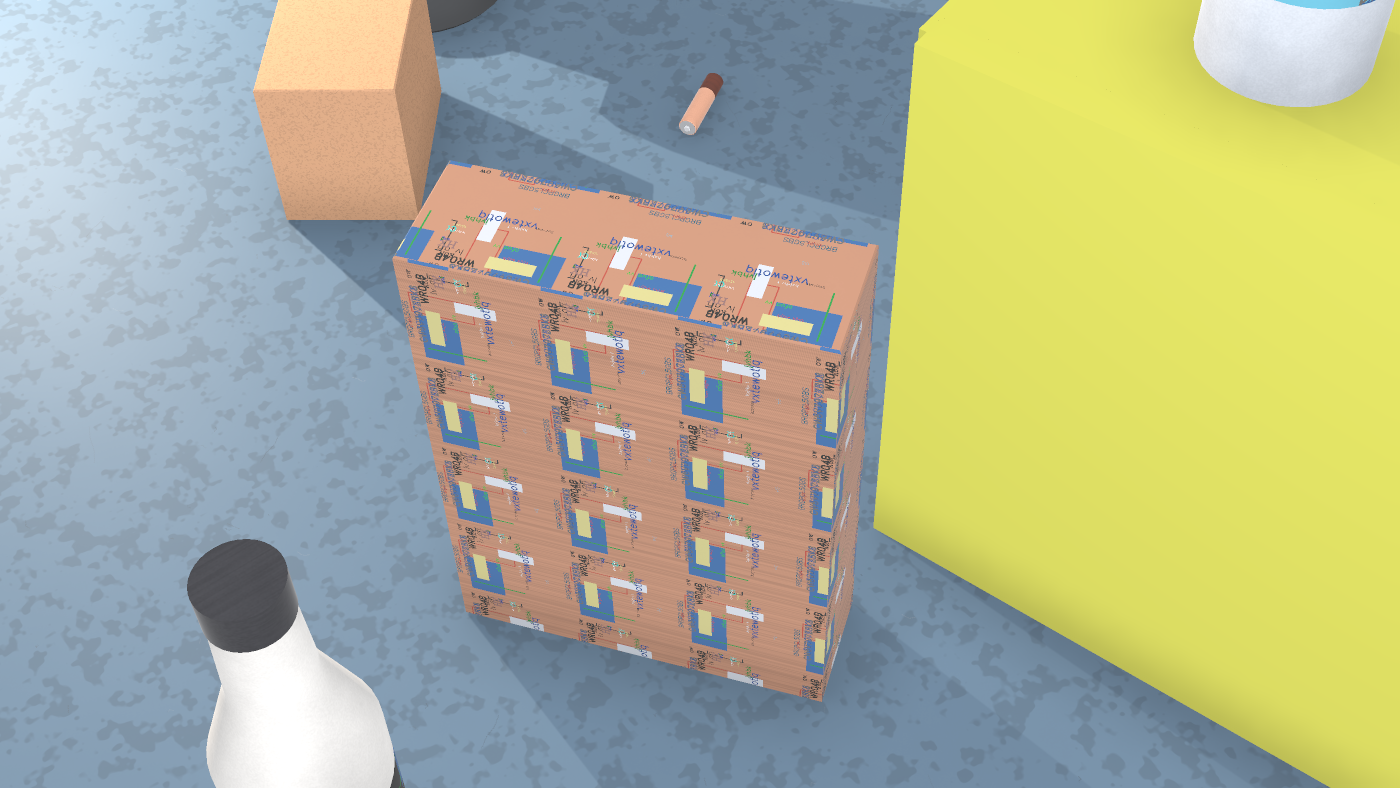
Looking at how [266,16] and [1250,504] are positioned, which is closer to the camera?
[1250,504]

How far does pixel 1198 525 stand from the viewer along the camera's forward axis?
699 mm

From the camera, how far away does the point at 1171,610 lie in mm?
743

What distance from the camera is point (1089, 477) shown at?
2.367 ft

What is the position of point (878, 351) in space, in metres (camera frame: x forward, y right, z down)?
(0.914, 0.089, -0.021)

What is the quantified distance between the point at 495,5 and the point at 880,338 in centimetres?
34.9

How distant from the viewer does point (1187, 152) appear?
59.2 cm

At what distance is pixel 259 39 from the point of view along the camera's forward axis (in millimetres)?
1086

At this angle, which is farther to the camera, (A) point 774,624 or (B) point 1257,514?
(A) point 774,624

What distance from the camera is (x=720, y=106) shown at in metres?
1.038

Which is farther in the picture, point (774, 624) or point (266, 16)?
point (266, 16)

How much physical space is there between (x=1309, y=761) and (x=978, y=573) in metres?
0.158

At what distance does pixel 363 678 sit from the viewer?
2.610 ft

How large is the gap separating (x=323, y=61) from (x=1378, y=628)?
57.0 centimetres

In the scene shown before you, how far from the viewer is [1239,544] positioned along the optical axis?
27.21 inches

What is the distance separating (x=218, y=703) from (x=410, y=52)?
45.6cm

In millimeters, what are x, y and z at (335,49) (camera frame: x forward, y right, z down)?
(936, -186, -176)
